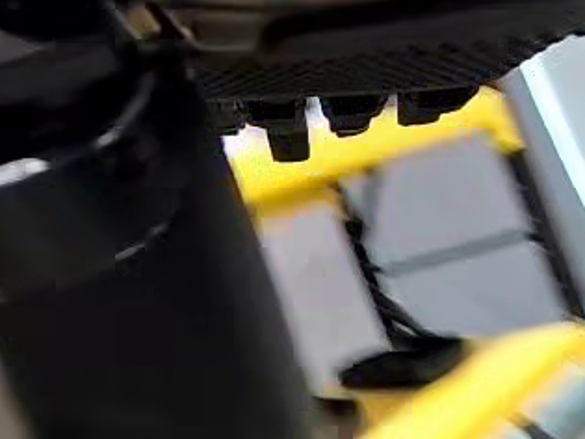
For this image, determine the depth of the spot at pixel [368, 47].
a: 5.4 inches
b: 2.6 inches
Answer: b
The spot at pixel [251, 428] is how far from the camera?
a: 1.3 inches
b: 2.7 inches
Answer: b
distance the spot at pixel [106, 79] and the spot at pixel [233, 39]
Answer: 0.6 inches
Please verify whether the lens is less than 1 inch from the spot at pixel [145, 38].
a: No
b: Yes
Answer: a
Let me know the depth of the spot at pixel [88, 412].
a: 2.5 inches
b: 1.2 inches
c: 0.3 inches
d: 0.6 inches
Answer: a
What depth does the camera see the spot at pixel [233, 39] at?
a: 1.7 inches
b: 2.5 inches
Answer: b
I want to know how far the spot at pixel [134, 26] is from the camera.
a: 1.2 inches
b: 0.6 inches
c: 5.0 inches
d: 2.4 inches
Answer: d
